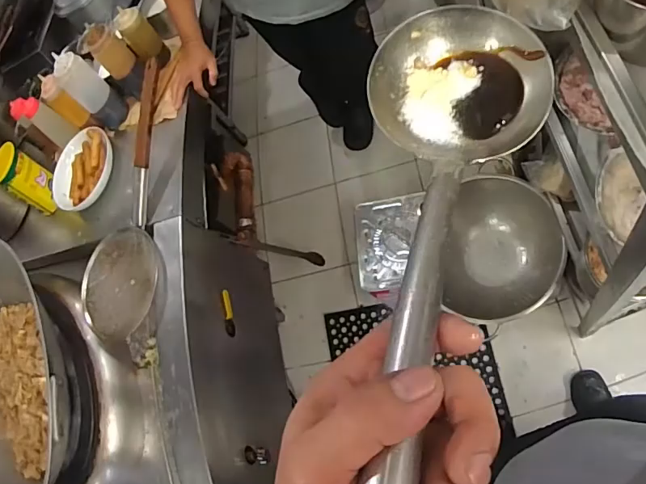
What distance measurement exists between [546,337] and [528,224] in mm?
479

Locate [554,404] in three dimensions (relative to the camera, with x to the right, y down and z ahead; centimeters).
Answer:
(62.1, 50.2, 128.5)

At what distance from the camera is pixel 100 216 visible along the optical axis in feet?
3.449

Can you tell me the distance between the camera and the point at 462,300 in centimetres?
101.1

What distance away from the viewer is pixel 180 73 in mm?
1053

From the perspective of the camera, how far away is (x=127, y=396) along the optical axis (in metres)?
0.937

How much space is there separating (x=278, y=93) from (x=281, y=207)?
1.655 ft

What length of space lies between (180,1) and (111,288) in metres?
0.620

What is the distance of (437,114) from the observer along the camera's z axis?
35.3cm

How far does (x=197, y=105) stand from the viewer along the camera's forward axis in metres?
1.069

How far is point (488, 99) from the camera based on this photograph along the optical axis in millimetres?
343

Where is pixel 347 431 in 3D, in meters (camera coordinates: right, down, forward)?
(0.004, 0.068, 0.171)

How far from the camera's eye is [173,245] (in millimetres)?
938

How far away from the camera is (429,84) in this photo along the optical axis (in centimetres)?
35.6

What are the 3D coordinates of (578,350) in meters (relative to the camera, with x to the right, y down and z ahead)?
(0.701, 0.344, 1.282)
